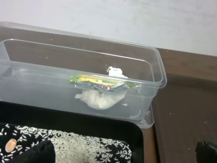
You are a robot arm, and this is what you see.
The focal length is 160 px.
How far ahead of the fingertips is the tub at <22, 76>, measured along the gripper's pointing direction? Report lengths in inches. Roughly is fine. Around 6 in to go.
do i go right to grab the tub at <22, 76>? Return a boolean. False
